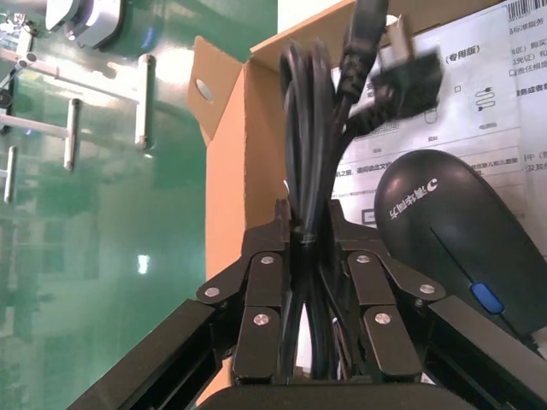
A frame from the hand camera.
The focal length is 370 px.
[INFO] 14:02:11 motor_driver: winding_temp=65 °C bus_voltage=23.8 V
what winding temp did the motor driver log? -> 65 °C
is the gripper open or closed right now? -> It's closed around something, with the fingers pinched together rather than spread open.
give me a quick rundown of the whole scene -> A black two-fingered gripper is holding a bundled black cable above an open cardboard box. Inside the box are printed sheets with Chinese text and a black computer mouse with a white logo. To the left is a shiny green floor with some metal legs or frames standing on it.
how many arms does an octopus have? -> An octopus has eight arms.
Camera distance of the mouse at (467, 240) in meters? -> 0.165 m
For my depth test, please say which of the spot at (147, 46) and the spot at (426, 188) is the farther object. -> the spot at (147, 46)
